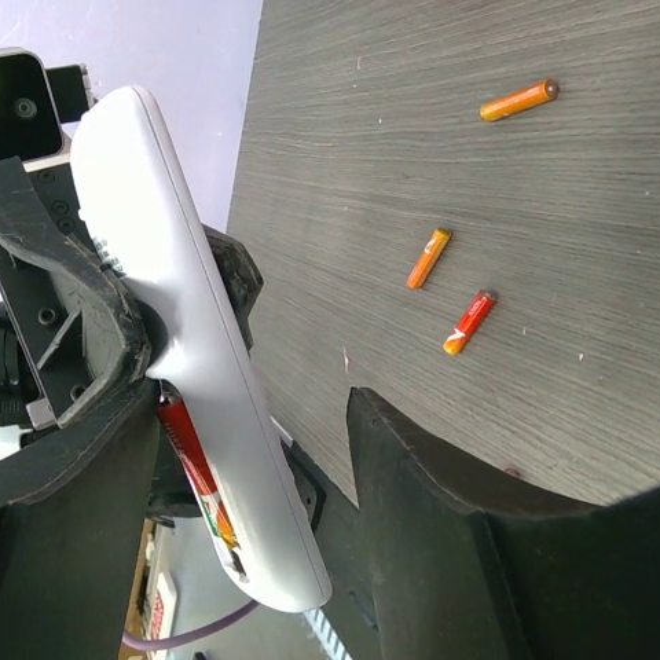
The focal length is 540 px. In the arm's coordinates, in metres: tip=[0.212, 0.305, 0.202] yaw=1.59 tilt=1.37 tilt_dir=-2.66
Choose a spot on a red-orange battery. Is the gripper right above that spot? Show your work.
Red-orange battery: at (483, 303)
Going straight down, the gripper lands at: (657, 410)
Gap right in the picture ≈ -0.077 m
Gap up in the picture ≈ 0.062 m
Picture right, in the arm's axes = (cos(yaw), sin(yaw)) = (cos(1.59), sin(1.59)) = (-0.019, 1.000)
Picture up, in the arm's axes = (-sin(yaw), cos(yaw)) = (-1.000, -0.019)
Move = gap right * picture right + gap up * picture up = -0.077 * (-0.019, 1.000) + 0.062 * (-1.000, -0.019) = (-0.061, -0.078) m
New position = tip + move = (0.212, 0.305) + (-0.061, -0.078) = (0.151, 0.227) m
Length of the move = sqrt((-0.061)^2 + (-0.078)^2) = 0.099 m
Lined up (within 0.02 m)? 0.099 >= 0.02, so no
